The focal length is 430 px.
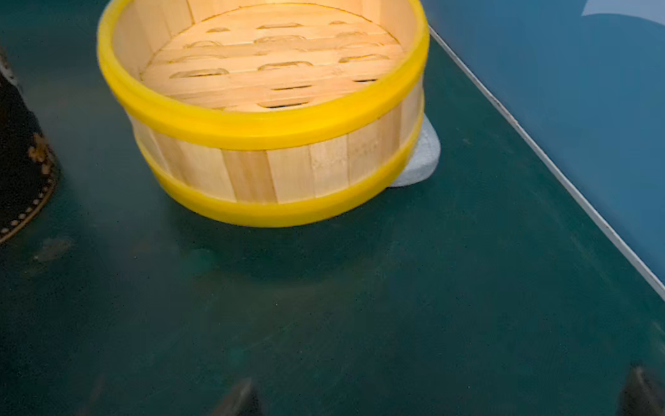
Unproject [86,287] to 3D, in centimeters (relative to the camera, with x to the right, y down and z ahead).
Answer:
(-11.4, 3.3, 23.8)

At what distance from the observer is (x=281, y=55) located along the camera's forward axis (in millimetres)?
273

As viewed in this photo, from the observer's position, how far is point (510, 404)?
19.8 centimetres

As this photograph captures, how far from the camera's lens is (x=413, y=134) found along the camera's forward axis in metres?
0.24

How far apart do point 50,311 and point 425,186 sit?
20.3cm

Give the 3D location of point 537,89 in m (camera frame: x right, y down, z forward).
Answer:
(0.164, -0.089, 0.313)

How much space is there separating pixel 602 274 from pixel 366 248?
14.5cm

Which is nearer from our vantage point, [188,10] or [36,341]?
[36,341]

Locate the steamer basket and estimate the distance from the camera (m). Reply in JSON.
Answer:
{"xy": [267, 160], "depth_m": 0.200}

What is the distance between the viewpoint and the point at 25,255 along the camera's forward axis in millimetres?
250

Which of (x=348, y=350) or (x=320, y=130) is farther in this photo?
(x=348, y=350)

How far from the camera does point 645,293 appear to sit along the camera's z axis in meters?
0.23

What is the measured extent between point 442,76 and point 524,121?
0.08 meters

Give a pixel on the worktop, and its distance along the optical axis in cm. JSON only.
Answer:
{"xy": [399, 300], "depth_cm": 23.1}

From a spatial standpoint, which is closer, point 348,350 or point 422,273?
point 348,350

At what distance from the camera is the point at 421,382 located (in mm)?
205

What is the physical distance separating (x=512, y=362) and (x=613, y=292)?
8.2 cm

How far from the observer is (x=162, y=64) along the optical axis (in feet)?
0.87

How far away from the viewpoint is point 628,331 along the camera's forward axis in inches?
8.56
